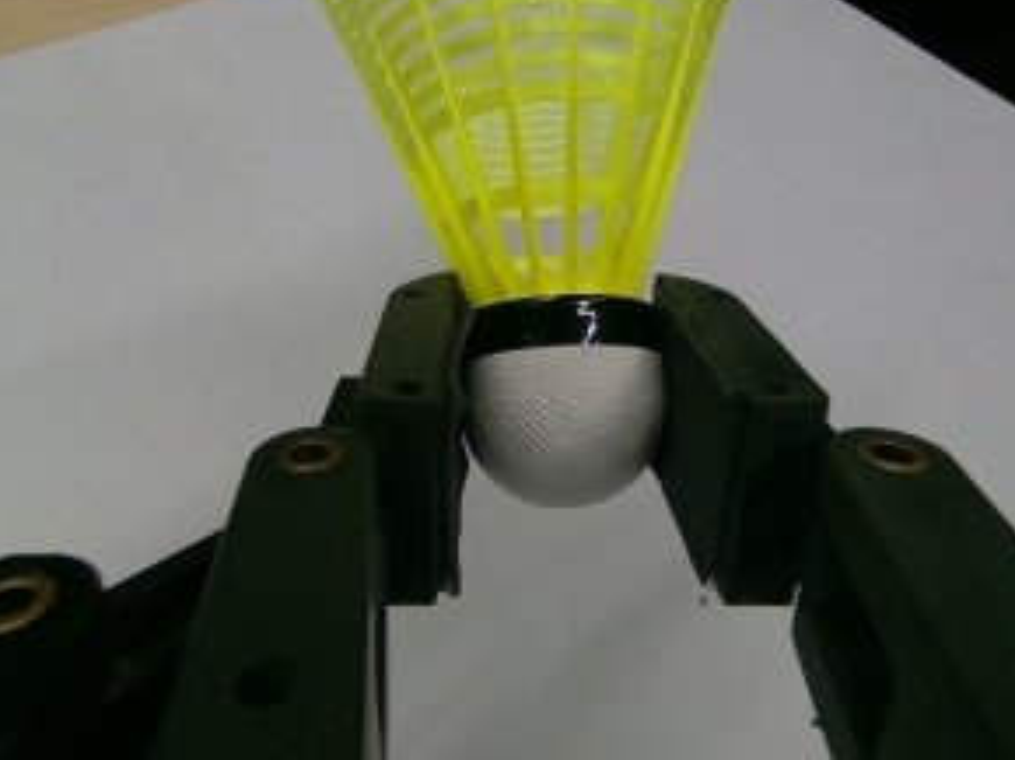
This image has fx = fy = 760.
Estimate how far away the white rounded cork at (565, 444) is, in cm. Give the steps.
True span ≈ 1.8 cm
Edge pixels: (565, 344), (565, 506)
Span in pixels = 506 - 344 = 162 px
Distance from the camera = focal length · true span / span in pixels = 760 · 1.8 / 162 = 8.4 cm
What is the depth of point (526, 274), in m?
0.085
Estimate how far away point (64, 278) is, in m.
0.200
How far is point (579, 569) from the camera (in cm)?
17.0
